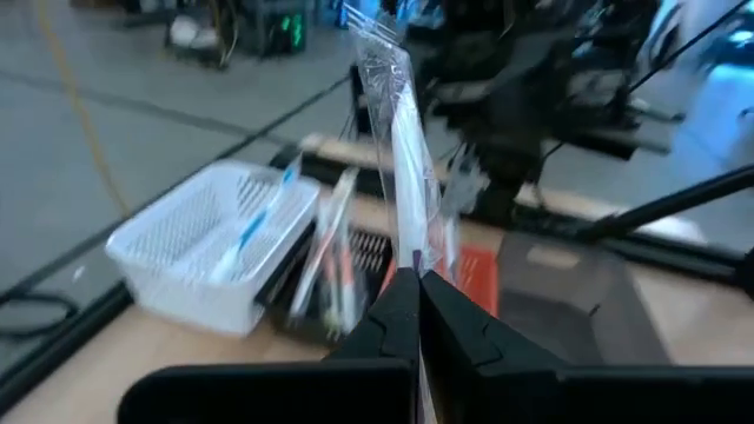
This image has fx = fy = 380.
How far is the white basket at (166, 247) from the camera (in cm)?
45.1
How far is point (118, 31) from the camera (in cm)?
469.0
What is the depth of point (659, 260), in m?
0.541
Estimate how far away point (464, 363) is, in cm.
6.4
